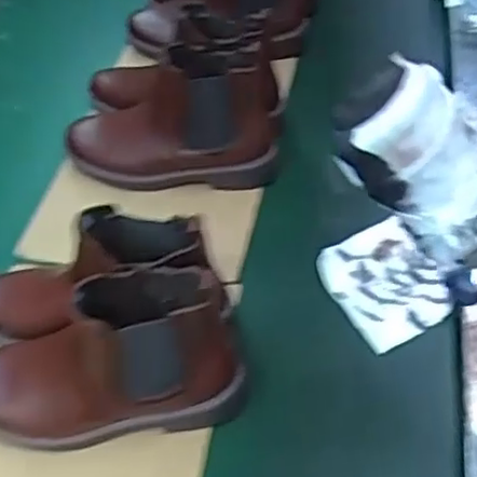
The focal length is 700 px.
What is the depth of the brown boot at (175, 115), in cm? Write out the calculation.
Edges: (66, 131), (277, 130)
Actual size ~ 24.1 cm
Size in the image = sqrt((277 - 66)**2 + (131 - 130)**2) = 211 px
Distance = focal length * actual size / size in the image = 700 * 24.1 / 211 = 80.0 cm
